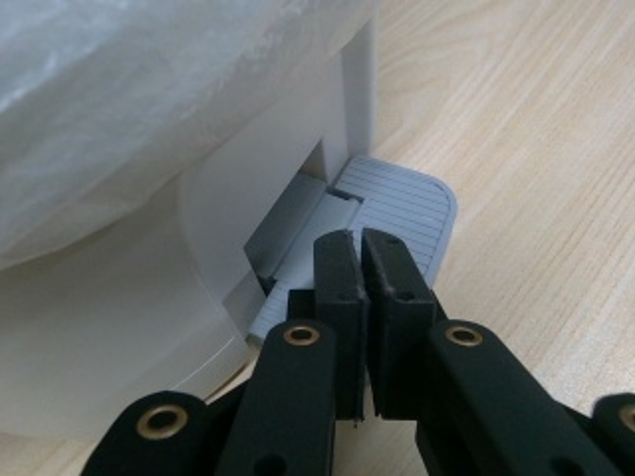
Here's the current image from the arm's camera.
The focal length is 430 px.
Would you say the spot at (92,90) sits under 7.9 cm away from the camera?
Yes.
Can you tell how far the thin white bag at (46,110) is from the camera? Reply in plain English.
About 3.3 cm.
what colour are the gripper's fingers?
black
Range to the spot at (24,338)? Reply in plain English.
About 6.8 cm from the camera.
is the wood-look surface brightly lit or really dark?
fairly brightly lit
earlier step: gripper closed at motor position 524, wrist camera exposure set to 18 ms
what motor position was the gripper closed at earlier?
524
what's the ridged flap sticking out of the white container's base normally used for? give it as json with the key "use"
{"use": "pressing with a foot to open the lid"}
Looking at this photo, what's the depth of the ribbed foot pedal at (407,199)? Reply in plain English.
Roughly 12.9 cm from the viewpoint.
